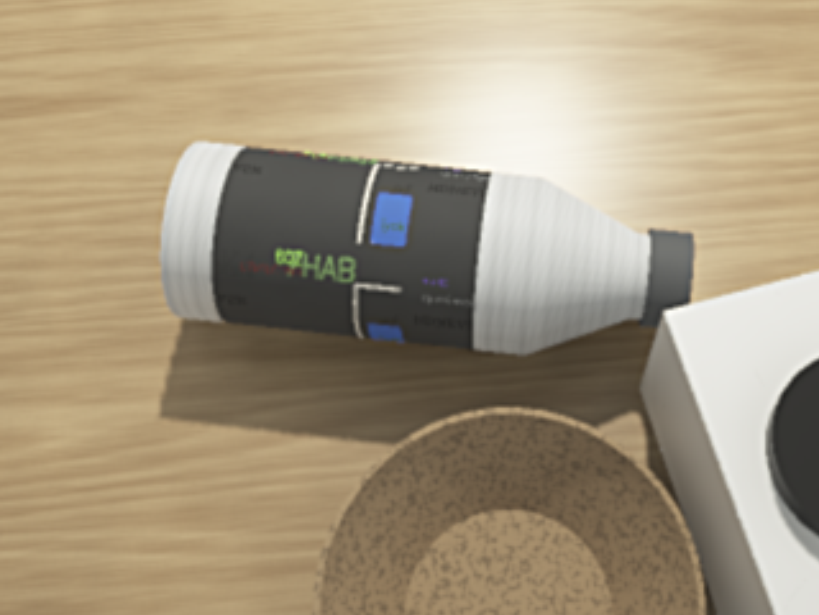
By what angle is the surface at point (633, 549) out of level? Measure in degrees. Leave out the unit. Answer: 52
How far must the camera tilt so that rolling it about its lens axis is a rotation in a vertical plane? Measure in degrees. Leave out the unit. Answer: 67
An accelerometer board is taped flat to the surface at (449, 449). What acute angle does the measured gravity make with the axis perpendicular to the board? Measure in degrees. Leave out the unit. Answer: 56
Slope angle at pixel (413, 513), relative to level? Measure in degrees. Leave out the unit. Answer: 52
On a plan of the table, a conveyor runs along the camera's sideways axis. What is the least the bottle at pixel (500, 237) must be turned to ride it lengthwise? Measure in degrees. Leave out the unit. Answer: 9
